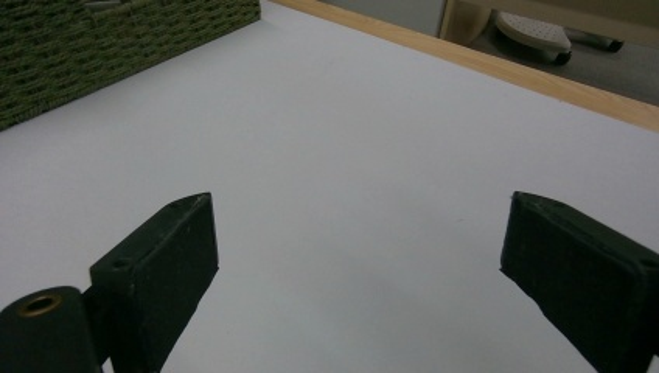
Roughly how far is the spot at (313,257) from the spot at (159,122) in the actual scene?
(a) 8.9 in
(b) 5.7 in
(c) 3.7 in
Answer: a
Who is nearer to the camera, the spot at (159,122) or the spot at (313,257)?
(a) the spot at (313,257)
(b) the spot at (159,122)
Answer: a
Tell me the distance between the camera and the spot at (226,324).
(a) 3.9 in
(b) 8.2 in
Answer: b
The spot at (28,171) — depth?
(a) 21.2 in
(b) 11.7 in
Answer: b
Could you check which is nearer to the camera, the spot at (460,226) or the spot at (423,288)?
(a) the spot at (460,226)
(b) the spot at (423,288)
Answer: b
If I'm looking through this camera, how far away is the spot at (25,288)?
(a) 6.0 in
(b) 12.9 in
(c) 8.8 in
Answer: c
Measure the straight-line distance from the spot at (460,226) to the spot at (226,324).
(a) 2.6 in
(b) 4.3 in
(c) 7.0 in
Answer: c
